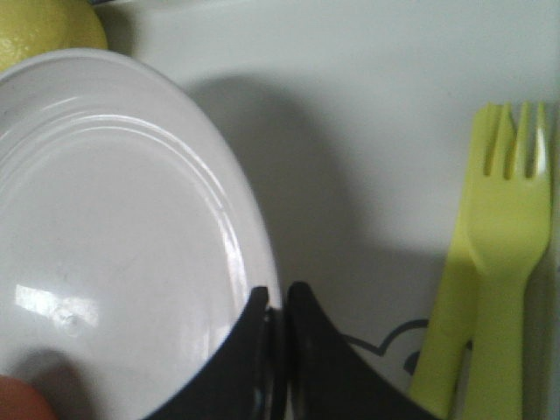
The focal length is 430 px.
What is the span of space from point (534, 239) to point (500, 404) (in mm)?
49

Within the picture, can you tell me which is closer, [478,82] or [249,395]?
[249,395]

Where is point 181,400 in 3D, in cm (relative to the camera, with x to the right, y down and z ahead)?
(-1.5, 3.1, 6.6)

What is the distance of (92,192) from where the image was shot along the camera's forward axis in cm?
16.5

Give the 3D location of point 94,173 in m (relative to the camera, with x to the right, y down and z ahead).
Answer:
(-0.070, -0.010, 0.166)

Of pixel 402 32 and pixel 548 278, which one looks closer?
pixel 548 278

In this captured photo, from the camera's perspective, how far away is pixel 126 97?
15.7cm

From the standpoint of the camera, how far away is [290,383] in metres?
0.101

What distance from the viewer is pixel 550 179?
134mm

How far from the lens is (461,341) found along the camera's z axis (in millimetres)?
136

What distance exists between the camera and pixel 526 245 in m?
0.132

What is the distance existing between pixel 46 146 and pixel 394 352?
0.513ft

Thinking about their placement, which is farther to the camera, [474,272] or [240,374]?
[474,272]

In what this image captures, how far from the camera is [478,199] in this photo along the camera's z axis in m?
0.142

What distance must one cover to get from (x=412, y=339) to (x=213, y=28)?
0.599 feet

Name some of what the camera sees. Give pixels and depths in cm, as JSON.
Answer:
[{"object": "yellow-green fork", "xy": [503, 236], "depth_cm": 13.5}]

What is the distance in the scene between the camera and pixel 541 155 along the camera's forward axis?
136 mm
